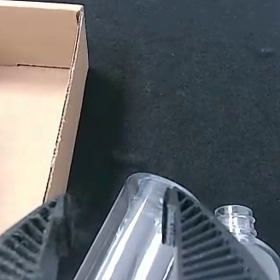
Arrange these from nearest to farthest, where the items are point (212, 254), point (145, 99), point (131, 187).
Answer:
point (212, 254) → point (131, 187) → point (145, 99)

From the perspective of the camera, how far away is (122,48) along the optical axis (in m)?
0.28

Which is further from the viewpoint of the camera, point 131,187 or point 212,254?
point 131,187

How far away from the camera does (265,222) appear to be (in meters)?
0.22

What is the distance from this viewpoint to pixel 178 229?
0.12 m

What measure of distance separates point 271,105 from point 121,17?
127mm

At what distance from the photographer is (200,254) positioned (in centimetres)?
10.6

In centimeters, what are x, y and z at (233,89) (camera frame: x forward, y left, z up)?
(26.4, -6.1, 3.3)

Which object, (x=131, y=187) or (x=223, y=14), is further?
(x=223, y=14)

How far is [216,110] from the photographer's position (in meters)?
0.26

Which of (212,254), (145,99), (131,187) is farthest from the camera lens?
(145,99)

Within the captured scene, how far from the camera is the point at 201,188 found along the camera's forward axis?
22.6 cm

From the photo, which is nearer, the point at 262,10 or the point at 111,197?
the point at 111,197

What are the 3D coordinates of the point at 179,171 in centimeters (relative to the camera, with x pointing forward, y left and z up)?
(23.1, -2.3, -1.8)

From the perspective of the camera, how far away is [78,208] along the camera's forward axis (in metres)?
0.22

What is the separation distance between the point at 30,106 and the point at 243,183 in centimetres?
13.9

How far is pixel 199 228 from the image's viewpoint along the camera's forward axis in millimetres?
118

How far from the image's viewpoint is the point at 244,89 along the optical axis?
0.867 ft

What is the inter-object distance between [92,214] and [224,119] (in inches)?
4.07

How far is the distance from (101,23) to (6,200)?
154 millimetres

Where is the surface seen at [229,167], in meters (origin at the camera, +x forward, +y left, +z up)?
(0.233, -0.053, -0.016)

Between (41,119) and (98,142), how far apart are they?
0.04 meters

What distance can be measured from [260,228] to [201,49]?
132 millimetres
